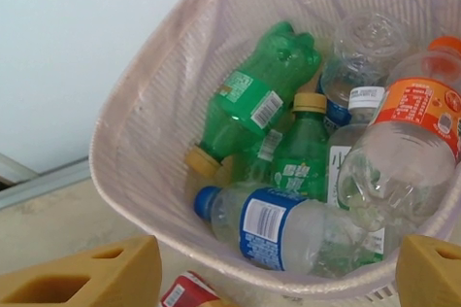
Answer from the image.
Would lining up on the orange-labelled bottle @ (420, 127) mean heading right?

yes

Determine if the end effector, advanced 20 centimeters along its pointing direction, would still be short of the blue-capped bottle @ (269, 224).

no

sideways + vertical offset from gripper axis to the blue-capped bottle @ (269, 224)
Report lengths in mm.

left 7, then down 118

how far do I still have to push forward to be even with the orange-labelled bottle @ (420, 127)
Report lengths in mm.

126

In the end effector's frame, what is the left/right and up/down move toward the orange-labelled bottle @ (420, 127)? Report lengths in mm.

right 81, then down 33

